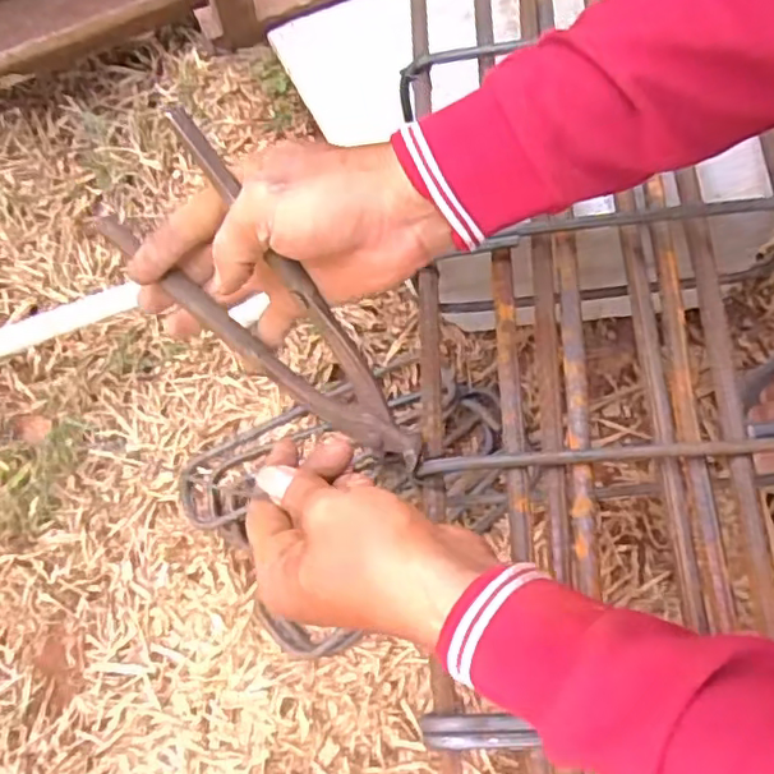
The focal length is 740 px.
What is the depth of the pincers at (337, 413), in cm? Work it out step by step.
Opposite edges: (166, 114), (421, 454)
Physical size ≈ 22.6 cm
Size in the image = √((421 − 166)² + (454 − 114)²) = 425 px
Depth = focal length × physical size ÷ size in the image = 740 × 22.6 ÷ 425 = 39.4 cm
